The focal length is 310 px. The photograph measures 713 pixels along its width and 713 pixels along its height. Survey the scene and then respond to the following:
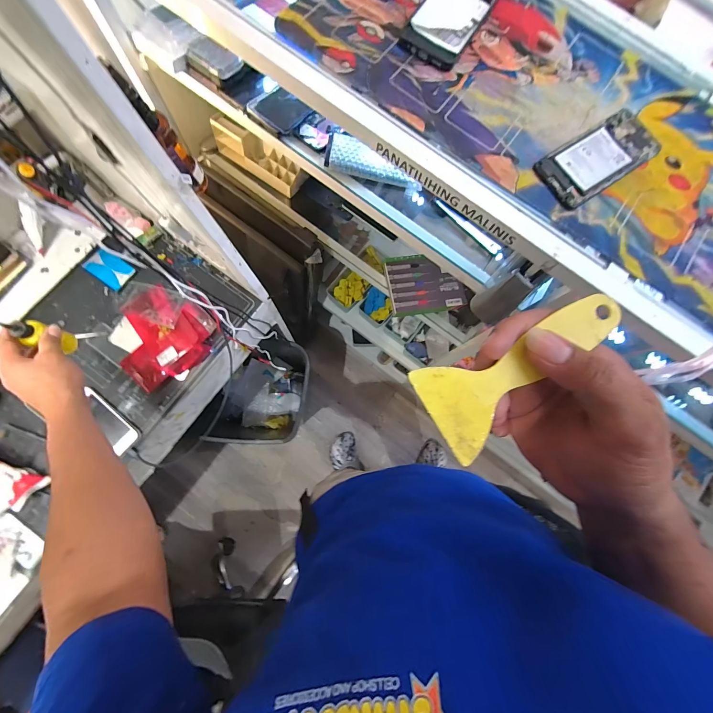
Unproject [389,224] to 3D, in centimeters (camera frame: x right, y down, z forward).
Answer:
(6.5, -25.8, 61.1)

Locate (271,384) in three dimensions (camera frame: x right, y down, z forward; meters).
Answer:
(-0.325, 0.108, 1.192)

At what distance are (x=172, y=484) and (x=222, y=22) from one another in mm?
1375

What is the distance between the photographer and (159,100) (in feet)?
2.14

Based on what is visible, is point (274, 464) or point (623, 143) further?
point (274, 464)

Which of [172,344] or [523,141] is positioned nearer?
[523,141]

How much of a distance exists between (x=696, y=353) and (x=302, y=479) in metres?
1.22

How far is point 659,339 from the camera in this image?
359 mm

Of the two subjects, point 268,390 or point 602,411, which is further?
point 268,390

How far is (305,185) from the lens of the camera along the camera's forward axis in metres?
0.83

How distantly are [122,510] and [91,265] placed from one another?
51.1 cm

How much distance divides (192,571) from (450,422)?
145.2 cm

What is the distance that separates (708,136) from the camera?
0.39 meters

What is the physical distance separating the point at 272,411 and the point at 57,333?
2.413 feet

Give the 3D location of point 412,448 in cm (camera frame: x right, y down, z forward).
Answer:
(23.5, 38.8, 131.2)

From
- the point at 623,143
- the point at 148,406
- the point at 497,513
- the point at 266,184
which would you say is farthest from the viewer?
the point at 266,184

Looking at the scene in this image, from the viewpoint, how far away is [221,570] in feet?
3.65

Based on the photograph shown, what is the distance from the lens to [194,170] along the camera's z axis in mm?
412

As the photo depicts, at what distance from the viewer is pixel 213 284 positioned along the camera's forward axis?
0.64 m

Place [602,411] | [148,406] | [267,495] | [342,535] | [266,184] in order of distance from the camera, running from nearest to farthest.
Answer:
[602,411] → [342,535] → [148,406] → [266,184] → [267,495]

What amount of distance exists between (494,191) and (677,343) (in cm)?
26.6

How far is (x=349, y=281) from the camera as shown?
1065 millimetres

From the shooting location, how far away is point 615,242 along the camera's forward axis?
0.36 m
